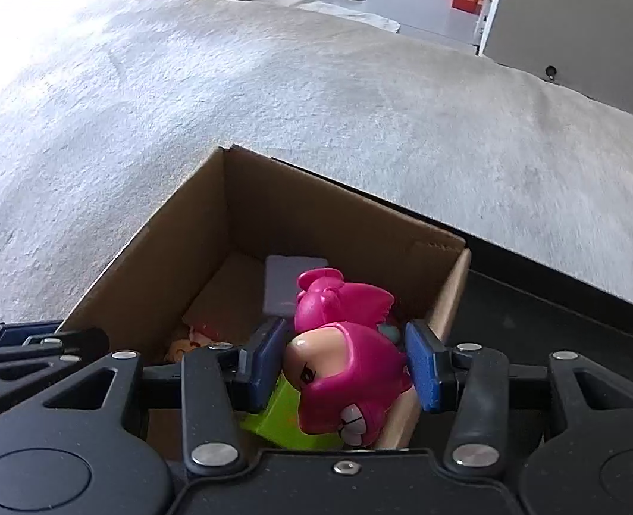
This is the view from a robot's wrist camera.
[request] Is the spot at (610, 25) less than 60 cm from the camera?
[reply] No.
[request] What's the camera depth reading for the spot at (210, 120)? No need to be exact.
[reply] 43 cm.
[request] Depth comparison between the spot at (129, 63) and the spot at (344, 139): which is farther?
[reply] The spot at (129, 63).
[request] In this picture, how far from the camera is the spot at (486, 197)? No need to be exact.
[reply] 39 cm.
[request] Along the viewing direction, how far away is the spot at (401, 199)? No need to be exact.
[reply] 38 cm.
